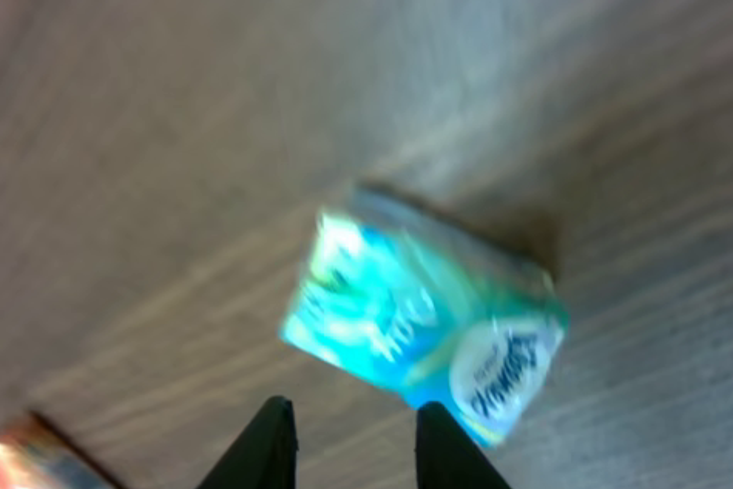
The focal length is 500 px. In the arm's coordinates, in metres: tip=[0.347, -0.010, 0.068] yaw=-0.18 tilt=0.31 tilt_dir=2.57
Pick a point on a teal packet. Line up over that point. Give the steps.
Teal packet: at (426, 310)
Spot straight below the gripper: (413, 327)
Error right in the picture ≈ 0.003 m
Error up in the picture ≈ 0.005 m
Picture right, in the arm's axes = (cos(yaw), sin(yaw)) = (cos(-0.18), sin(-0.18)) = (0.984, -0.179)
Picture up, in the arm's axes = (-sin(yaw), cos(yaw)) = (0.179, 0.984)
Move = error right * picture right + error up * picture up = 0.003 * (0.984, -0.179) + 0.005 * (0.179, 0.984) = (0.004, 0.004) m
Goal = tip + move = (0.347, -0.010) + (0.004, 0.004) = (0.351, -0.006) m
Length of the move = sqrt(0.004^2 + 0.004^2) = 0.006 m
Lined up before the move (within 0.02 m)? 0.006 < 0.02, so yes
